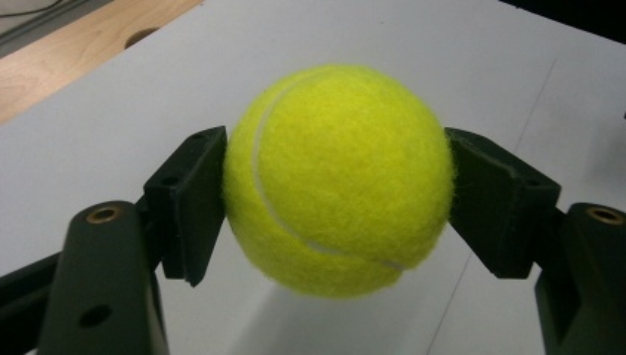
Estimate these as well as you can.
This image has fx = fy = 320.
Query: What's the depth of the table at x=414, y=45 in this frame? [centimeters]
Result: 28.7cm.
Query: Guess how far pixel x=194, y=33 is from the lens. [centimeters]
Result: 28.0cm.
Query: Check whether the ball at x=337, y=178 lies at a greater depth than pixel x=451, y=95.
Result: Nope.
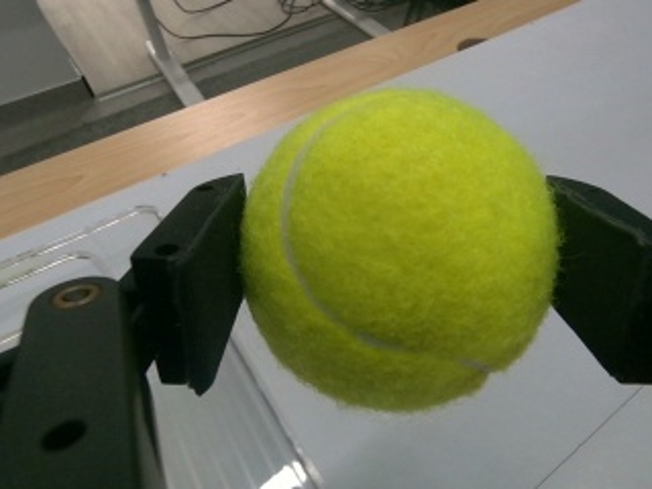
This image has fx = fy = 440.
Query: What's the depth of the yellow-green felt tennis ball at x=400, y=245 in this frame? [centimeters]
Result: 8.1cm.
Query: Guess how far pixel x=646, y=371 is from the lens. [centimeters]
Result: 7.9cm.
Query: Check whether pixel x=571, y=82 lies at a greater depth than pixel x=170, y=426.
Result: Yep.
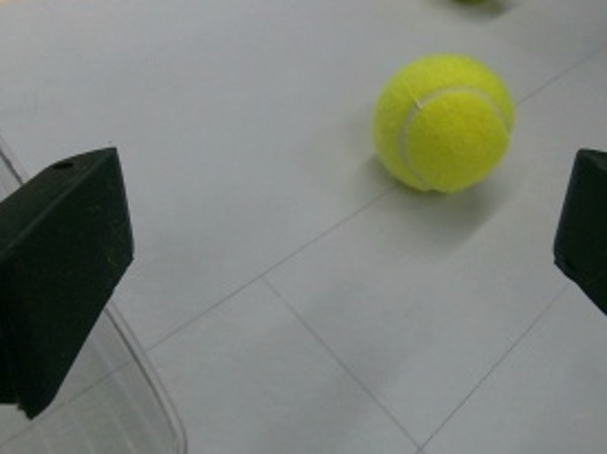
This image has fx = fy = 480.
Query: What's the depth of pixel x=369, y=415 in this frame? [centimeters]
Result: 17.4cm.
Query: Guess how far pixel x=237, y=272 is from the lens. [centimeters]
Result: 20.9cm.
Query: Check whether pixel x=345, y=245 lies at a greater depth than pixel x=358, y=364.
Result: Yep.
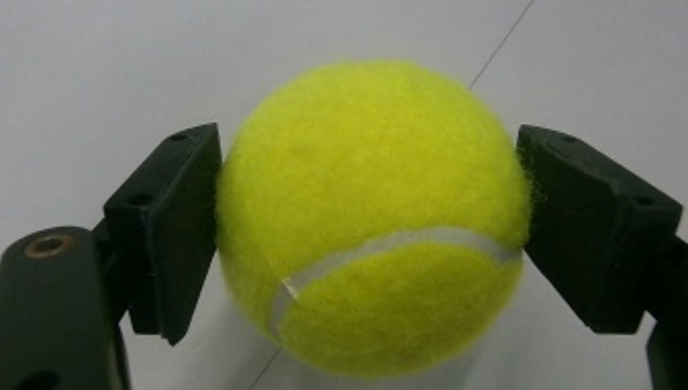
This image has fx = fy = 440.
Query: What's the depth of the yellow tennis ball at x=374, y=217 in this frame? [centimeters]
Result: 7.7cm.
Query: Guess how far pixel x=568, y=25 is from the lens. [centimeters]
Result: 17.3cm.
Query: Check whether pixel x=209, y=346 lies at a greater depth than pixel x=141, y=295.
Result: Yep.
